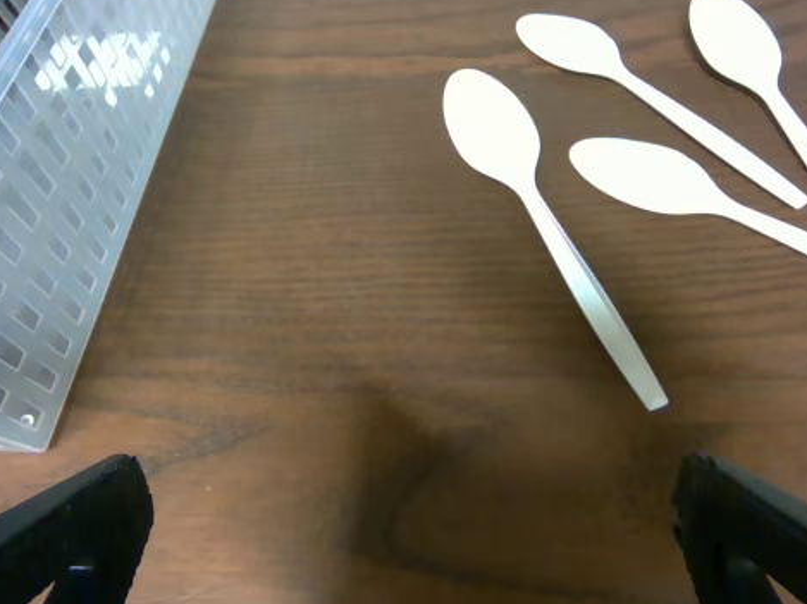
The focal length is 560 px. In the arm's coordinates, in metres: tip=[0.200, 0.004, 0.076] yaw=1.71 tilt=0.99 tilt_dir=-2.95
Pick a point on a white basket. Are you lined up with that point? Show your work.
White basket: pixel (21, 80)
Where the gripper would land if lowered straight down: (420, 563)
Gap right in the image ≈ -0.123 m
Gap up in the image ≈ 0.130 m
Image right, in the arm's axes = (cos(yaw), sin(yaw)) = (cos(1.71), sin(1.71)) = (-0.139, 0.990)
Image up, in the arm's axes = (-sin(yaw), cos(yaw)) = (-0.990, -0.139)
Move = gap right × image right + gap up × image up = -0.123 × (-0.139, 0.990) + 0.130 × (-0.990, -0.139) = (-0.112, -0.140) m
New position = tip + move = (0.200, 0.004) + (-0.112, -0.140) = (0.088, -0.136) m
Length of the move = √((-0.112)² + (-0.140)²) = 0.179 m
Lined up (within 0.02 m)? 0.179 ≥ 0.02, so no
